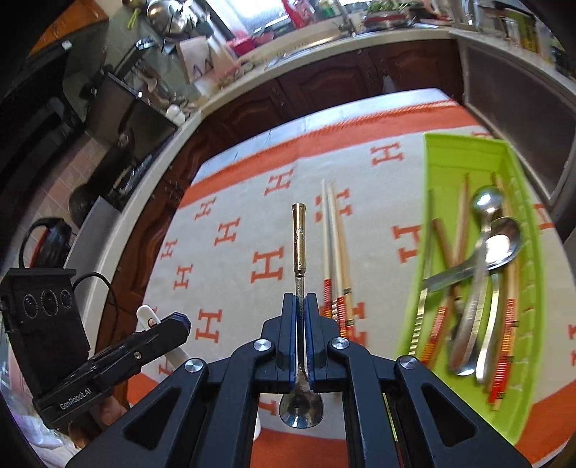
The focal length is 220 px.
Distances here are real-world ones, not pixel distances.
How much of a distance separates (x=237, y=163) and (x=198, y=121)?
495 mm

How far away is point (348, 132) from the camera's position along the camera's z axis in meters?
0.345

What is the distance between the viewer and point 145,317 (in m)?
0.114

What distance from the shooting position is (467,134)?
0.231 metres

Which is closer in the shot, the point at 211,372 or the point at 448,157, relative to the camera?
the point at 211,372

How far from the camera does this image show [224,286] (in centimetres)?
28.2

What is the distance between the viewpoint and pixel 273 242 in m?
0.283

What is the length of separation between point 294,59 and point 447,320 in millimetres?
871

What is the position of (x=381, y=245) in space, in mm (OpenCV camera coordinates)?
(86, -2, 216)

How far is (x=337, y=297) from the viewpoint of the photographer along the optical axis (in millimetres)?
203

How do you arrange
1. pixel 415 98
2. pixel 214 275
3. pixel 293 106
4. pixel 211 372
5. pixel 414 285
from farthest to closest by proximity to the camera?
pixel 293 106 → pixel 415 98 → pixel 214 275 → pixel 414 285 → pixel 211 372

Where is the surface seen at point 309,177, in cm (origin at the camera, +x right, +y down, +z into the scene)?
(1.8, -10.4, 32.0)

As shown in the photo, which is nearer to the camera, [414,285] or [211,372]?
[211,372]

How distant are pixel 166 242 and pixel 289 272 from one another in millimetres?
340

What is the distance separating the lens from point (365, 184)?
266mm

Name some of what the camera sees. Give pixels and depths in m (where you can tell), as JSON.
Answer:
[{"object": "cluttered counter", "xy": [314, 53]}, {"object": "tray", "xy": [464, 151], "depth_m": 0.190}, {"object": "orange-and-cream cloth", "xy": [230, 259], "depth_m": 0.303}, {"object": "gold handle", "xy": [299, 238]}]

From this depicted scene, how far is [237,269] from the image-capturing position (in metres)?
0.287

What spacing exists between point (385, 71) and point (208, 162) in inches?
28.30
